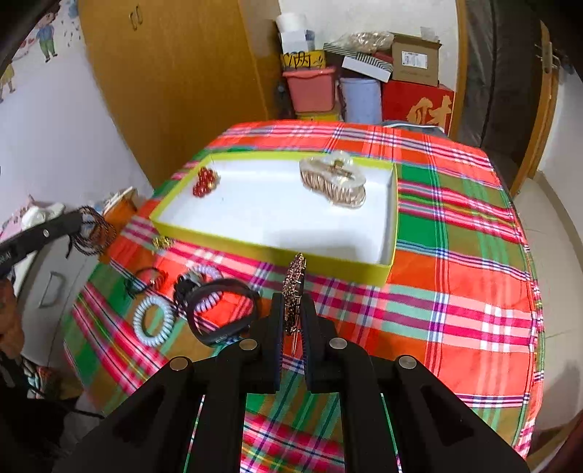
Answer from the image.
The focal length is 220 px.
Depth to the surface at <394, 72>, please. Measure in cm. Leave out the unit.
Answer:
71.2
What's the camera depth reading for the surface at <129, 206>, in cm? Leave out the unit.
Answer:
78.6
farther from camera: the surface at <276, 54> than the surface at <249, 147>?
Answer:
Yes.
depth of the surface at <198, 245> relative to the surface at <272, 268>, how much more
Measure in cm. Leave out the unit.
Answer:
3.6
